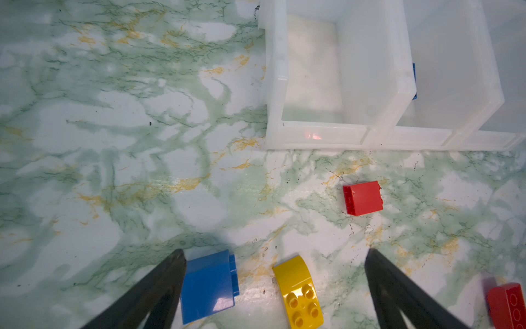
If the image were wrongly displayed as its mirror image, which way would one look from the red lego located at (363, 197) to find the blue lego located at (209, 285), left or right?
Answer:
right
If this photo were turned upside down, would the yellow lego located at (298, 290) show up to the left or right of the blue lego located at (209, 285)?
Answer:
left
